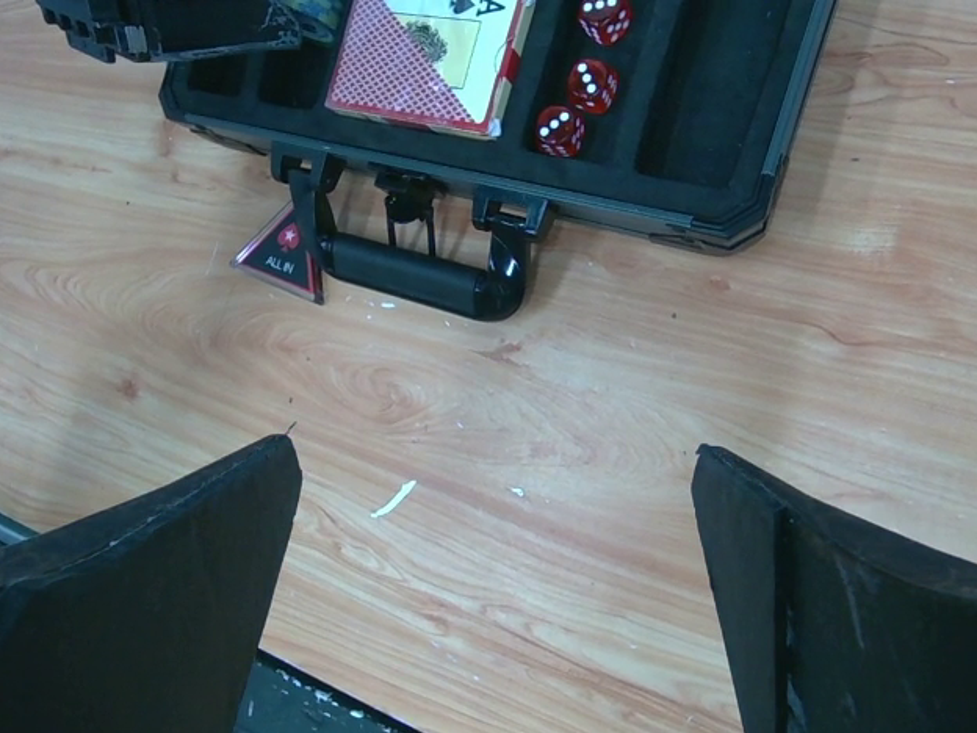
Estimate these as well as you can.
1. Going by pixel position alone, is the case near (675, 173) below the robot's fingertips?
no
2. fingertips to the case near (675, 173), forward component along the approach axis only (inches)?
6.8 in
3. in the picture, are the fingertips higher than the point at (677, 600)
yes
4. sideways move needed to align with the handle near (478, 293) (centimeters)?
left by 1.5 cm
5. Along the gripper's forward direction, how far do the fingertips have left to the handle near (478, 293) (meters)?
0.159 m
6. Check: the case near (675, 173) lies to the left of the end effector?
no
